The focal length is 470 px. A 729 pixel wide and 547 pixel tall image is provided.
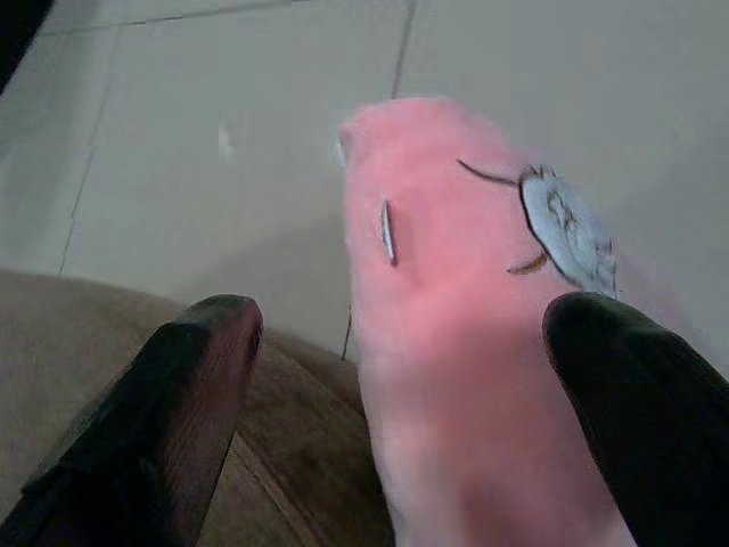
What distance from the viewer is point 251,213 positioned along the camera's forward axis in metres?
0.650

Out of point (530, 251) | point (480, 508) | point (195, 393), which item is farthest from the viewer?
point (530, 251)

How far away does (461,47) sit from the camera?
0.566 meters

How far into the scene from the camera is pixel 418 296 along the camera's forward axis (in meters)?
0.144

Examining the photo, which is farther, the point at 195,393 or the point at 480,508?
the point at 480,508

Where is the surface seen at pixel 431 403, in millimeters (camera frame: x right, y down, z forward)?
(17, 35, 129)

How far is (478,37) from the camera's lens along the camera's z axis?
1.832ft

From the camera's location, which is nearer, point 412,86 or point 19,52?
point 412,86

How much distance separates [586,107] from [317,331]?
1.294 ft

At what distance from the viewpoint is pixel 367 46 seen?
0.623 metres

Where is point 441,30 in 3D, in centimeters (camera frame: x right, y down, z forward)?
(9.0, -31.0, 58.2)

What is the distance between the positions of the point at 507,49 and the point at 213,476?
581mm

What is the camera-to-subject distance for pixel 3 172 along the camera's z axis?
3.044 feet

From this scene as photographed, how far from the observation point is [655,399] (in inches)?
2.74

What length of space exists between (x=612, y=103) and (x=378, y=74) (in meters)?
0.284

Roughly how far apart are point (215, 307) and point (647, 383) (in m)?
0.077

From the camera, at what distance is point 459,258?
0.146 metres

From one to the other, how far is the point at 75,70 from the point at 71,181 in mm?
229

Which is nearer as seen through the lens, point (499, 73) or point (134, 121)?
point (499, 73)

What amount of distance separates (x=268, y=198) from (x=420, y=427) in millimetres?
557

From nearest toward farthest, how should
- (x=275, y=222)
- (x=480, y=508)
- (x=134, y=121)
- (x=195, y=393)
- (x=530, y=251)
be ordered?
(x=195, y=393)
(x=480, y=508)
(x=530, y=251)
(x=275, y=222)
(x=134, y=121)

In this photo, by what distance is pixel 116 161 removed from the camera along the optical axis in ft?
2.632

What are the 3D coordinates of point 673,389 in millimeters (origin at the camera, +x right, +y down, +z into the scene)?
(44, 16, 67)
